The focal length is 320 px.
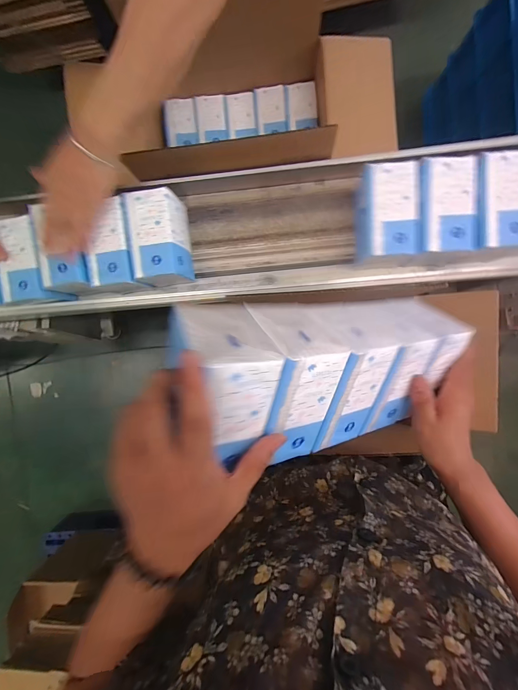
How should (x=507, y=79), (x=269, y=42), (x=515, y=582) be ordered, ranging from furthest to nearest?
1. (x=507, y=79)
2. (x=269, y=42)
3. (x=515, y=582)

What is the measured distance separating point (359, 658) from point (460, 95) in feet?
4.782

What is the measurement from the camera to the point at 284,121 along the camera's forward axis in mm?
658

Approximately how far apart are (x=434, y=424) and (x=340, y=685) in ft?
0.816

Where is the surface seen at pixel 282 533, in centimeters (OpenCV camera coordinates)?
(2.2, 17.3, 28.8)

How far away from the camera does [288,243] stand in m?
0.513

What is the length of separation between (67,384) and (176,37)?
147.1cm

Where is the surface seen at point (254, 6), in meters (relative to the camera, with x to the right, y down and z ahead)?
(-0.007, -0.553, 0.534)

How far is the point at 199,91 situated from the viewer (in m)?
0.663

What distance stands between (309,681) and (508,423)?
1587 millimetres

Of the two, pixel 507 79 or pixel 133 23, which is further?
pixel 507 79

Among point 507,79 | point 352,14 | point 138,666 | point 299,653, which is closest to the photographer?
point 299,653

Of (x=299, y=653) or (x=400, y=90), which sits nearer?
(x=299, y=653)

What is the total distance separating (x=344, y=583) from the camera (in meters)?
0.227

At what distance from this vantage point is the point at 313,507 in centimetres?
33.1

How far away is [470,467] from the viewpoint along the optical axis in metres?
0.354

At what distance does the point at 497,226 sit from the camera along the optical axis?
15.94 inches

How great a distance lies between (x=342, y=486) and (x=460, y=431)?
144 mm

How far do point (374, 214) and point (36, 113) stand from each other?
1820mm

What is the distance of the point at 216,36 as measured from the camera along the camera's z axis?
578 mm

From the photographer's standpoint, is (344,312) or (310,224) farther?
(310,224)

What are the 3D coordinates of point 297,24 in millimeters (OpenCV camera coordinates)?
(65, -541, 550)

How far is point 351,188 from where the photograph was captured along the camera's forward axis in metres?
0.499
